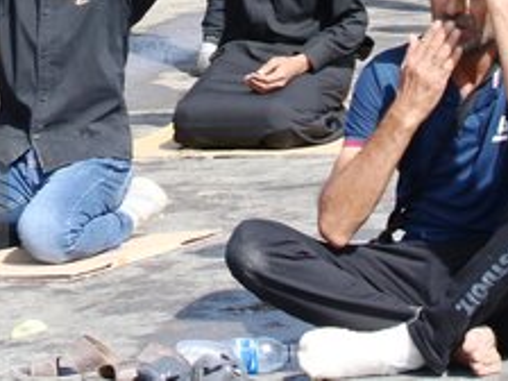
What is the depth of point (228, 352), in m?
9.577
